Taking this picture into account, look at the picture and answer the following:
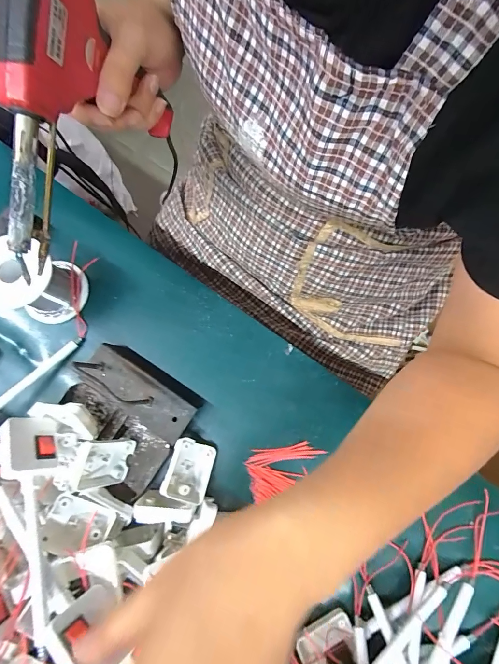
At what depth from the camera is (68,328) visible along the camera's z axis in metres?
0.335

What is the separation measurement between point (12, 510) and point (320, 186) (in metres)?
0.331

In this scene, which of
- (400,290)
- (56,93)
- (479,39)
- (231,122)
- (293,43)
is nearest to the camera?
(479,39)

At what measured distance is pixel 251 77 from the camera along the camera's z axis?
22.0 centimetres

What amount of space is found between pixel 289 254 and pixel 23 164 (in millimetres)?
233

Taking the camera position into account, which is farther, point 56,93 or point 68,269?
point 68,269

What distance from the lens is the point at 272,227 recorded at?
0.339 m

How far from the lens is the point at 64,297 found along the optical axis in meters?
0.328

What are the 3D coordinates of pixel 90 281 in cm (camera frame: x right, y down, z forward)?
(-16.4, -5.3, 34.3)

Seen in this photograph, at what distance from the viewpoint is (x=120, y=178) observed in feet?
3.564

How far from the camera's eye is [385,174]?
0.647ft

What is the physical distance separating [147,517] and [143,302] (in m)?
0.197

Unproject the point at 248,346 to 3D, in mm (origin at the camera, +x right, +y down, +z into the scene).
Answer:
(0, 14, 330)

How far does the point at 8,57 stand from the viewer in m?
0.188

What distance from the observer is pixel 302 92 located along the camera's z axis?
19.7 cm

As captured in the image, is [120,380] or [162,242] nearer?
[120,380]

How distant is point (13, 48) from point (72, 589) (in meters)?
0.343

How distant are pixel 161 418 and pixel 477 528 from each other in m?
0.296

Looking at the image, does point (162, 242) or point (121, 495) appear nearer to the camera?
point (121, 495)

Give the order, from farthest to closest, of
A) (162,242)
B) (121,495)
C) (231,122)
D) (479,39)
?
(162,242), (121,495), (231,122), (479,39)

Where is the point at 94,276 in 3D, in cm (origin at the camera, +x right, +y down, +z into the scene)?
(-15.9, -5.8, 34.3)

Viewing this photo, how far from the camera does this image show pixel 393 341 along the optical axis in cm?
40.4

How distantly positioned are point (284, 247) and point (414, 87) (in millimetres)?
195
